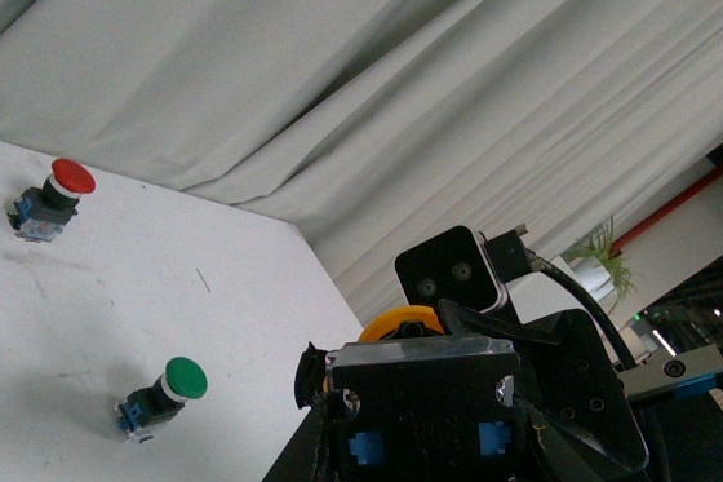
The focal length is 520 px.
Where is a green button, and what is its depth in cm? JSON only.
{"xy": [185, 375], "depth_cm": 40.7}
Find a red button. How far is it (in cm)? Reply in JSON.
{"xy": [74, 177], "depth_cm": 44.6}
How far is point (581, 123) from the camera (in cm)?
111.6
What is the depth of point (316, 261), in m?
0.999
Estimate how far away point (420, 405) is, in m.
0.088
